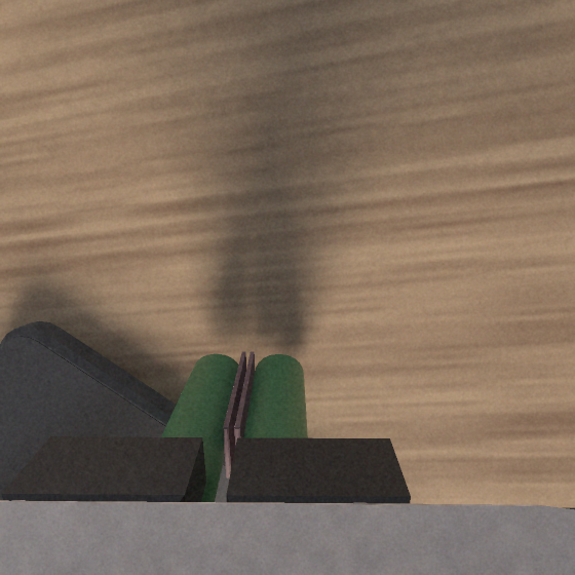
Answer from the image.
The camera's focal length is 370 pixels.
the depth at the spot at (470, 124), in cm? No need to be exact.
roughly 8 centimeters
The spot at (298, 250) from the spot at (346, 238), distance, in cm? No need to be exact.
roughly 1 centimeter
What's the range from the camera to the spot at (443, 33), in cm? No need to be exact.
roughly 8 centimeters
